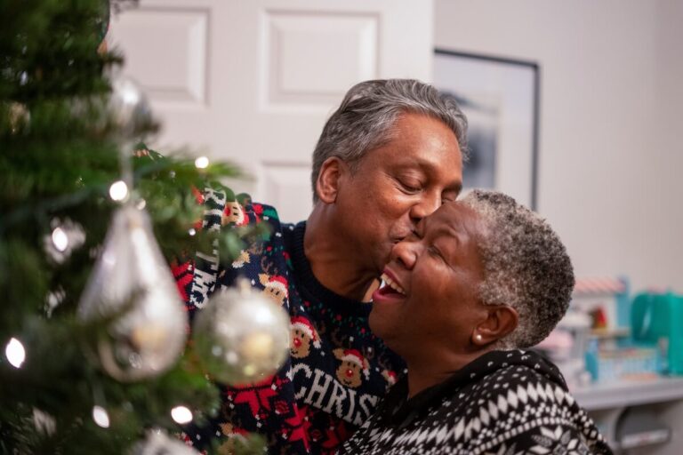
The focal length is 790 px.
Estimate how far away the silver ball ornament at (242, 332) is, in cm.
48.7
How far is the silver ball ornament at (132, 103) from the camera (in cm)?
47.5
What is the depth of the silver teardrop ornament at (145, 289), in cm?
42.6
